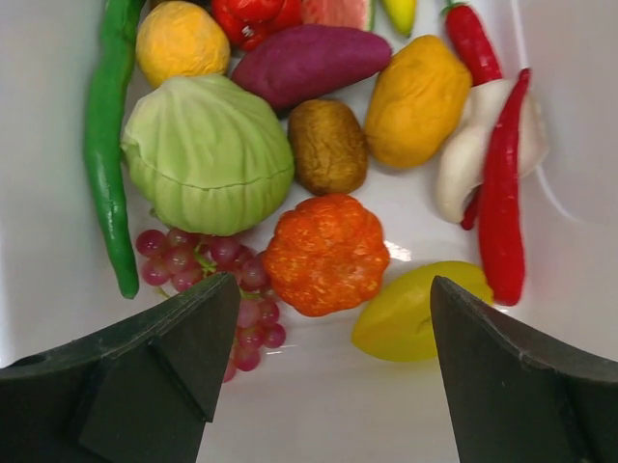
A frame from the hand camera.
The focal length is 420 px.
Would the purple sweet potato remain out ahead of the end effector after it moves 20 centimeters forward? No
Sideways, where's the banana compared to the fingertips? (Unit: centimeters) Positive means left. -4.4
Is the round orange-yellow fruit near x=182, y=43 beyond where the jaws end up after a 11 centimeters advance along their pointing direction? Yes
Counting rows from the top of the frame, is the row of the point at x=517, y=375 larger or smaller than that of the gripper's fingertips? Larger
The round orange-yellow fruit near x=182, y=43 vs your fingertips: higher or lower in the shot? Higher
